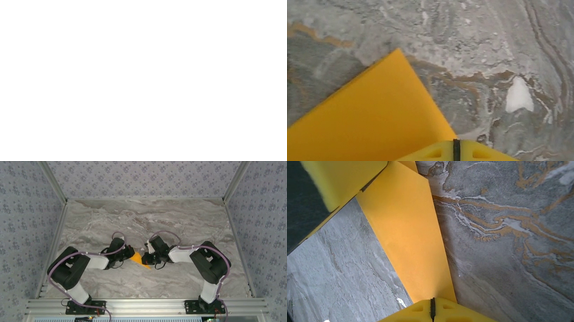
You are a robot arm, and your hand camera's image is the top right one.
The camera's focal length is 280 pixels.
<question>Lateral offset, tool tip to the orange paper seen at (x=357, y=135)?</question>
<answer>Left by 3.0 cm</answer>
